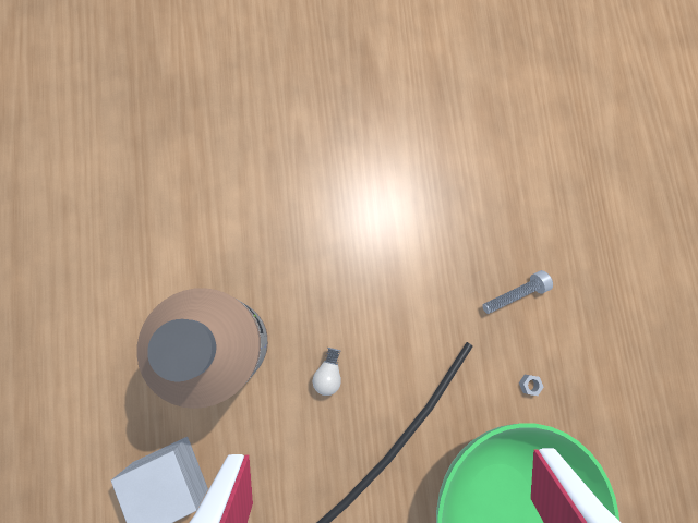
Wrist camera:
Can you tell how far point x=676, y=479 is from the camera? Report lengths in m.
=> Its depth is about 0.388 meters.
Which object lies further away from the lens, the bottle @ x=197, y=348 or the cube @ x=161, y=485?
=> Looks like the cube.
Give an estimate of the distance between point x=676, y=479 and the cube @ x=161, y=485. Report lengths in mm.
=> Best guess: 429 millimeters.
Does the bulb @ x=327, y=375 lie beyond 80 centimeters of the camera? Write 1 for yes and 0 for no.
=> 0
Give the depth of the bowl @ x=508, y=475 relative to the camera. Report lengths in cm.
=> It's roughly 36.5 centimeters from the lens.
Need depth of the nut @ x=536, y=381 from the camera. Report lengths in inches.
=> The nut @ x=536, y=381 sits about 15.0 inches away.
